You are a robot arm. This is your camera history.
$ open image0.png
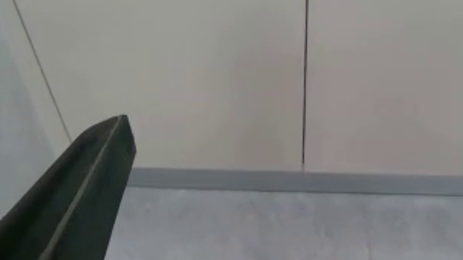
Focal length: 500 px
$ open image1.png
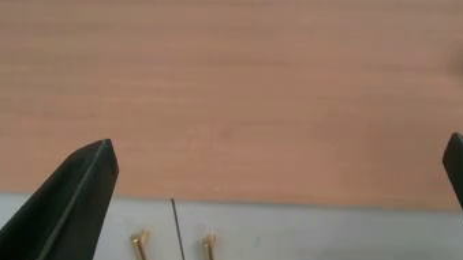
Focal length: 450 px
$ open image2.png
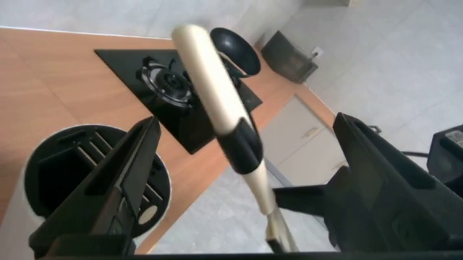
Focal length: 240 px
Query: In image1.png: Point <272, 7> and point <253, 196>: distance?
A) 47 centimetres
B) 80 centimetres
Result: A) 47 centimetres
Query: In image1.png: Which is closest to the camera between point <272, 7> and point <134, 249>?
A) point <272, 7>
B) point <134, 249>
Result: B) point <134, 249>
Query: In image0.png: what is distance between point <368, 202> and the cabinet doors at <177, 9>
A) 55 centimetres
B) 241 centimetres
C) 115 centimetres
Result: A) 55 centimetres
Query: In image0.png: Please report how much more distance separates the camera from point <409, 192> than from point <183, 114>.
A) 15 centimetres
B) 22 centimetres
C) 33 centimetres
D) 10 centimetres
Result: A) 15 centimetres
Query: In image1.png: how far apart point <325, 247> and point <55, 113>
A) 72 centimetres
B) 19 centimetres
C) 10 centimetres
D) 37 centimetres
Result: D) 37 centimetres
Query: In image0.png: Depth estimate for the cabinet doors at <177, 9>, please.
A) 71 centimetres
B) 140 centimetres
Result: A) 71 centimetres
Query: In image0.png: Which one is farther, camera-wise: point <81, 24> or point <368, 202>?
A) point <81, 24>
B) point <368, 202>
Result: B) point <368, 202>
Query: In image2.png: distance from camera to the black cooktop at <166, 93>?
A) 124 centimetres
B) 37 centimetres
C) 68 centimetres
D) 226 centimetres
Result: C) 68 centimetres
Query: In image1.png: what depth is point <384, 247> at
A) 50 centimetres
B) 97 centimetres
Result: A) 50 centimetres
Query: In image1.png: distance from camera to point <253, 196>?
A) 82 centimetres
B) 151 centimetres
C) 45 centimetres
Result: C) 45 centimetres
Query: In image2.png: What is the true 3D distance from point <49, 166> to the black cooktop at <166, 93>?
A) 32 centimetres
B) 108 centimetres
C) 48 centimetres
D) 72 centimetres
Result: C) 48 centimetres
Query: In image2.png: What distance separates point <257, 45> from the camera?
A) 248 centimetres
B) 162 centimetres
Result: B) 162 centimetres
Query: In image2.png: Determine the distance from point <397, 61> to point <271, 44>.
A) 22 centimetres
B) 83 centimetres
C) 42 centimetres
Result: B) 83 centimetres
